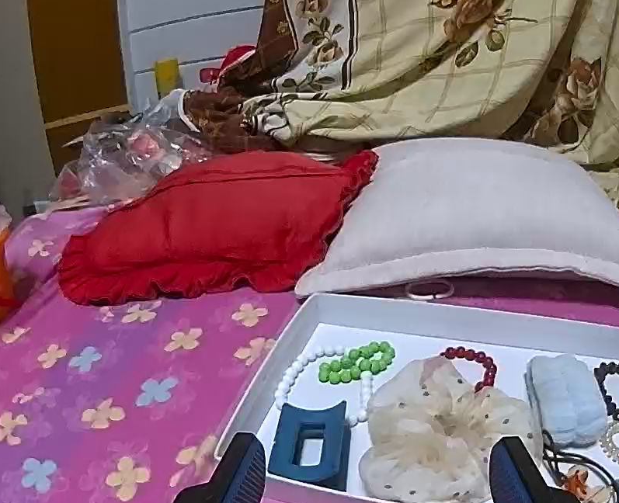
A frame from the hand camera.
<question>What's the distance from my viewpoint to the surface at (284, 359)? Use centimeters.</question>
<answer>about 40.2cm</answer>
<question>In the actual world, the surface at (502, 101) is how far from the surface at (272, 261)? Use centimeters.</question>
<answer>about 58.1cm</answer>
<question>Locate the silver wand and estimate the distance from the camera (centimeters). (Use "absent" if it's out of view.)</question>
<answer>absent</answer>
<question>distance from camera to the grey pillow located at (488, 220)? Use centimeters. (Use "absent" if it's out of view.)</question>
<answer>about 46.9cm</answer>
